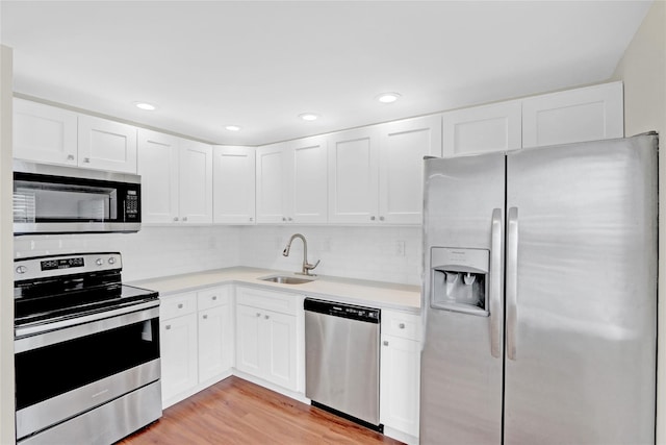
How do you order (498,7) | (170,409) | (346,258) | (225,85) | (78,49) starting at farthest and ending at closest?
(346,258) > (170,409) > (225,85) > (78,49) > (498,7)

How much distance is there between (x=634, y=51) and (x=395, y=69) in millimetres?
1136

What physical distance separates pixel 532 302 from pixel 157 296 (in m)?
2.40

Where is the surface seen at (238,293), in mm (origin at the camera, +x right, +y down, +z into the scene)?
(-865, 650, 3094)

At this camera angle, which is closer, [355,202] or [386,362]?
[386,362]

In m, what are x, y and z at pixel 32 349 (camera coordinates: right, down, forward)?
(-1.62, 0.69, 1.82)

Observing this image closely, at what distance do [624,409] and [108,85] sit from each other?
3240mm

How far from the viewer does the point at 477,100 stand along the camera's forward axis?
242 cm

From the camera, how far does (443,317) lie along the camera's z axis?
1.85 meters

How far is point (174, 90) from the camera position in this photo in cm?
223

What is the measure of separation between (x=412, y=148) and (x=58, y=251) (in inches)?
107

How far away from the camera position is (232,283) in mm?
3143

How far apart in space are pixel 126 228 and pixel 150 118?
3.14 ft

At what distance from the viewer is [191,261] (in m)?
3.50

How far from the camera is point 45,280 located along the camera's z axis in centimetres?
217

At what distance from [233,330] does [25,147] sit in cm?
205

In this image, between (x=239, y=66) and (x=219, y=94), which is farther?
(x=219, y=94)

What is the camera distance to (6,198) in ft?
5.11

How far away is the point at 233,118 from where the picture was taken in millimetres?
2830

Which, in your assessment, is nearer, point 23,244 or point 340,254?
point 23,244

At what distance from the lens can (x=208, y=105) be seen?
2.53m

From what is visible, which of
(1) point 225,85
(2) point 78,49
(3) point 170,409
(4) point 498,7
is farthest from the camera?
(3) point 170,409

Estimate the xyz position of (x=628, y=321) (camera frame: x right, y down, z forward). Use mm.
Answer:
(1252, 419, 1430)
